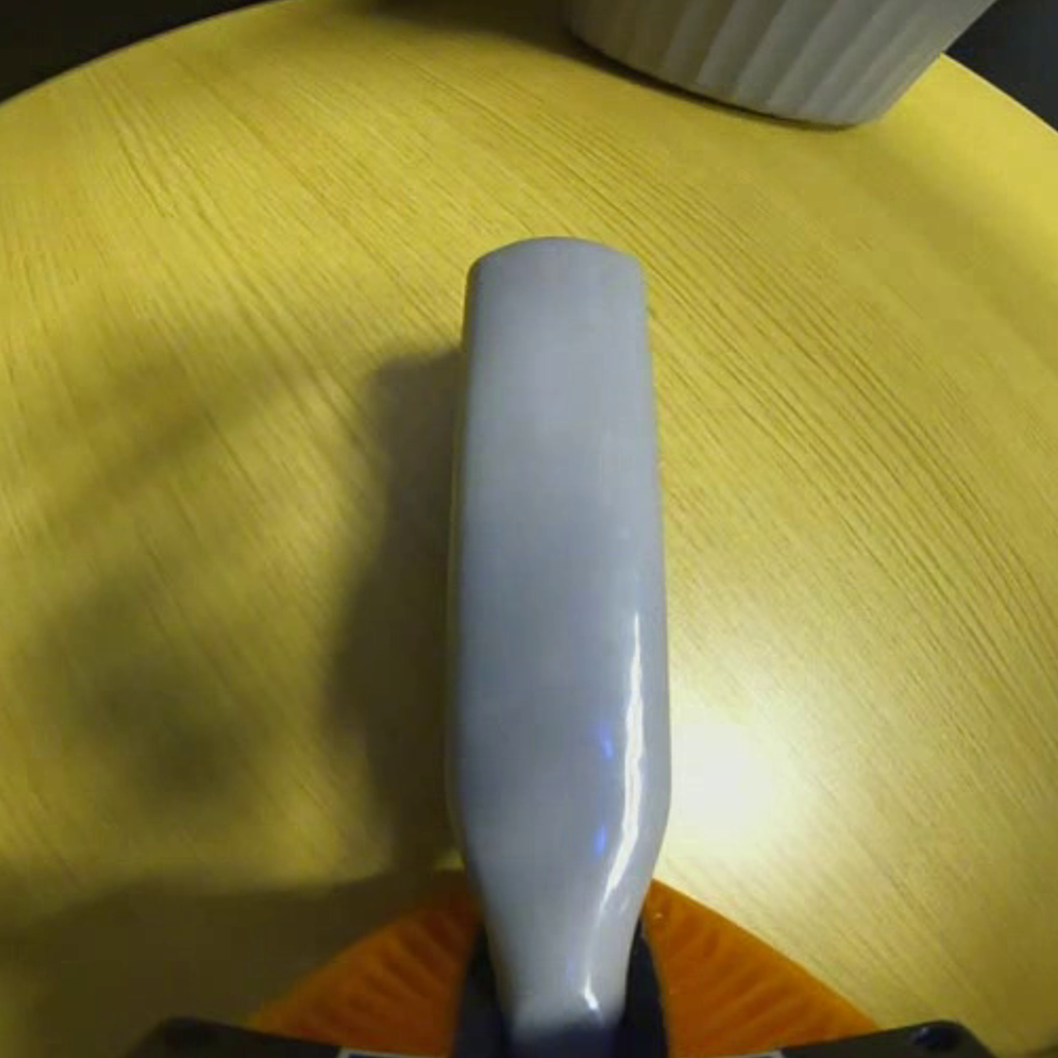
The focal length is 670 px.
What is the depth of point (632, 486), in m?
0.099
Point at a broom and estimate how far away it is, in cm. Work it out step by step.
Location: (556, 592)
Edges: (455, 785), (670, 785)
Span in pixels = 670 - 455 = 215 px
Actual span ≈ 3.1 cm
Depth = focal length * actual span / span in pixels = 670 * 3.1 / 215 = 9.7 cm
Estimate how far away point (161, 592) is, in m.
0.128
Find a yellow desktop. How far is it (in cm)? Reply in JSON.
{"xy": [64, 448], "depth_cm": 12.8}
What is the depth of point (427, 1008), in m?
0.081
